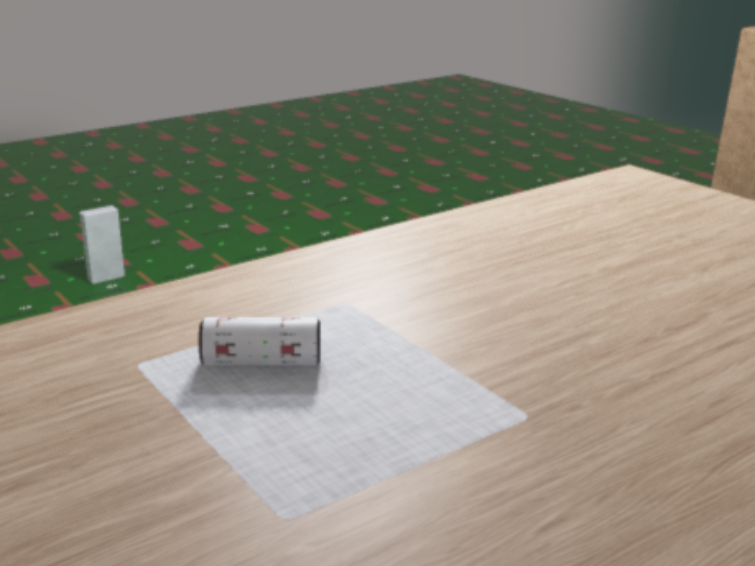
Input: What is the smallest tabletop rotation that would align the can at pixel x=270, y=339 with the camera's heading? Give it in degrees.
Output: About 86°.
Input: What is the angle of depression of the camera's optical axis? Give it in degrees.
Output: About 24°.
